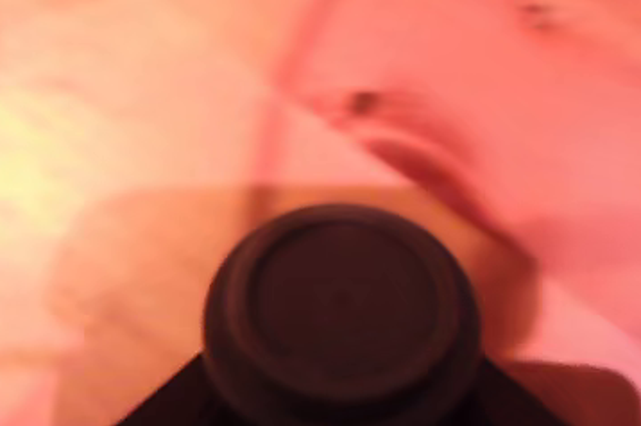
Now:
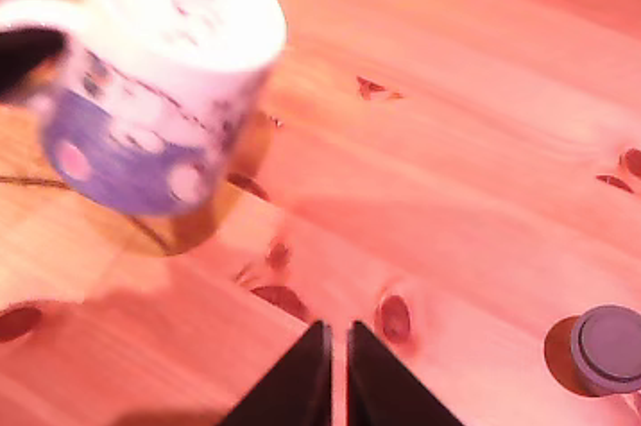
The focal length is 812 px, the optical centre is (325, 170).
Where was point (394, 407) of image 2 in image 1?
on the gripper
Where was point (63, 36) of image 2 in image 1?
out of view
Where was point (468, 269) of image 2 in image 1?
out of view
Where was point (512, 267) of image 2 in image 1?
out of view
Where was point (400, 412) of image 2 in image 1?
on the gripper
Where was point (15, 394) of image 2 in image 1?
out of view
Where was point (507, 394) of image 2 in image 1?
out of view
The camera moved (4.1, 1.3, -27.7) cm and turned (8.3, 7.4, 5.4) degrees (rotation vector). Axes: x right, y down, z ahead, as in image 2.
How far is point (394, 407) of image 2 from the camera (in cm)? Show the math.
In image 1: it moves with the camera, so can't triangulate
Estimated depth: about 10.0 cm
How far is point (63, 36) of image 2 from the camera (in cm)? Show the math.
In image 1: out of view, so can't triangulate
Estimated depth: about 29.4 cm
